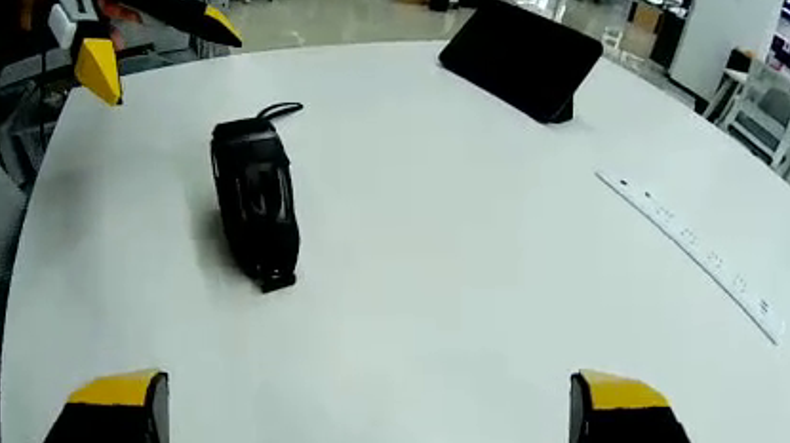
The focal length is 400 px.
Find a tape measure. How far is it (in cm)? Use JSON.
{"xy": [256, 200], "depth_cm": 23.6}
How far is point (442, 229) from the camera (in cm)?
31.5
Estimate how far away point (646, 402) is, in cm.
7.3
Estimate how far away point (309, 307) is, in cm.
24.7
